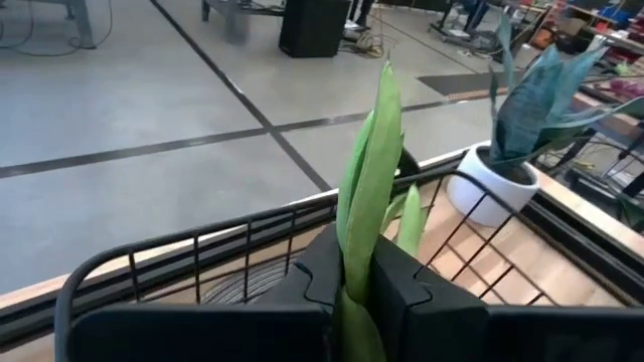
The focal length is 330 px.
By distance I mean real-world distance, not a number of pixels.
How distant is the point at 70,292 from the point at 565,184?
258.3 cm

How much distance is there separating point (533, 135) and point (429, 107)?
273.8 cm

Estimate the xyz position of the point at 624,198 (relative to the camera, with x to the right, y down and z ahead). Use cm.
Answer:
(183.9, 9.0, 197.4)

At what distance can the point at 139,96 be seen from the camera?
1913 millimetres

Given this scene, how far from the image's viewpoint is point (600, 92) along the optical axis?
129.6 cm

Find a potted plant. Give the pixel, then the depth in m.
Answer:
[504,181], 0.392 m

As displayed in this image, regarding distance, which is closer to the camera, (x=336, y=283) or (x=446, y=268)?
(x=336, y=283)

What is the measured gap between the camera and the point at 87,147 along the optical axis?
149.8cm

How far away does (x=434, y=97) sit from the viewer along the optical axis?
3153mm

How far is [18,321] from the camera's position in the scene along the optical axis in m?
0.209

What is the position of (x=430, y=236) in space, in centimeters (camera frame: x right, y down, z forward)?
(12.6, 6.3, 38.7)

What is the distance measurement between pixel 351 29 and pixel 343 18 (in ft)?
2.833

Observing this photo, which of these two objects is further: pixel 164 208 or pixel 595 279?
pixel 164 208

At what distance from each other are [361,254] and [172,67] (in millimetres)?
2581

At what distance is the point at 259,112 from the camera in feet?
6.930

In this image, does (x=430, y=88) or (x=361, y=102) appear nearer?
(x=361, y=102)

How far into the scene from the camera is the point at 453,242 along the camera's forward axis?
390 mm

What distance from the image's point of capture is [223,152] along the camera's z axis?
1.712m
